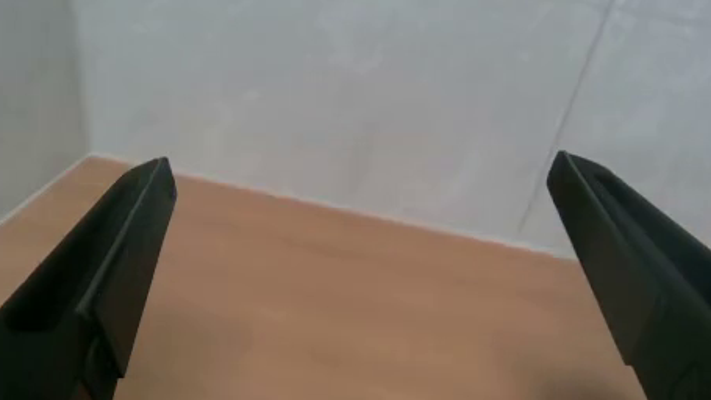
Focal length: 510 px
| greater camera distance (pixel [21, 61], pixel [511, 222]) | Pixel [511, 222] |
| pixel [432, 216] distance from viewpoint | 91.1 cm |
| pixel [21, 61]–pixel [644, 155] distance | 93.3 cm |
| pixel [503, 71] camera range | 75.8 cm |
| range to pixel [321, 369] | 61.7 cm |
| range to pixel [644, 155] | 79.8 cm |
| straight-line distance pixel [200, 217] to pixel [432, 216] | 39.8 cm |
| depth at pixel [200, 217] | 83.2 cm |
